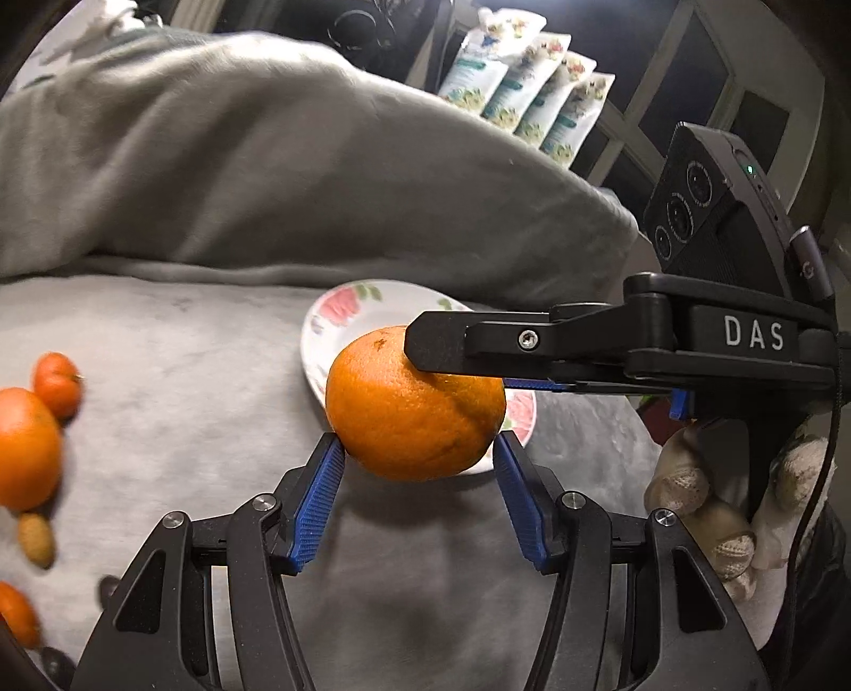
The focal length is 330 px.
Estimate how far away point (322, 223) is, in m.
0.256
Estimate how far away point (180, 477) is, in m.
0.132
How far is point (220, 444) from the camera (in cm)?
15.7
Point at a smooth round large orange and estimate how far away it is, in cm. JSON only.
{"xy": [409, 423], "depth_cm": 9.8}
